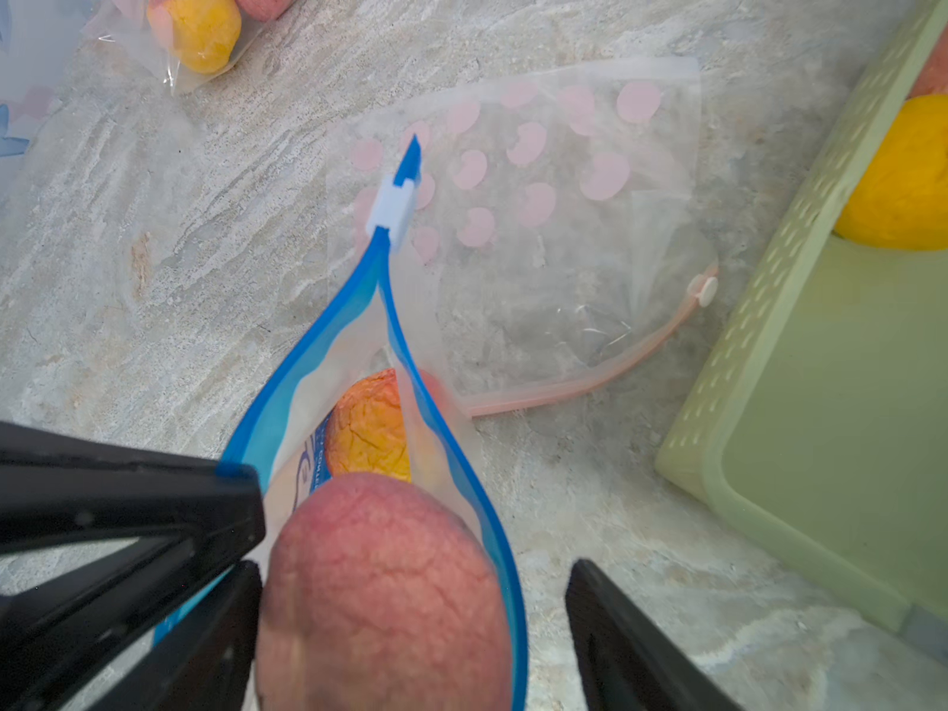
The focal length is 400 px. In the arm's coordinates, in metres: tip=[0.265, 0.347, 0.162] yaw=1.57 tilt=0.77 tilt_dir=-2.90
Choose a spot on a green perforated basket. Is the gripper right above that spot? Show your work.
Green perforated basket: at (840, 435)
Where the gripper would land: (420, 583)
Error right in the image ≈ 0.186 m
Error up in the image ≈ 0.043 m
Image right, in the arm's axes = (cos(yaw), sin(yaw)) = (cos(1.57), sin(1.57)) = (0.001, 1.000)
Image up, in the arm's axes = (-sin(yaw), cos(yaw)) = (-1.000, 0.001)
Move = error right * image right + error up * image up = 0.186 * (0.001, 1.000) + 0.043 * (-1.000, 0.001) = (-0.043, 0.186) m
Target = tip + move = (0.265, 0.347) + (-0.043, 0.186) = (0.222, 0.533) m
Length of the move = sqrt((-0.043)^2 + 0.186^2) = 0.191 m
Lined up (within 0.02 m)? 0.191 >= 0.02, so no
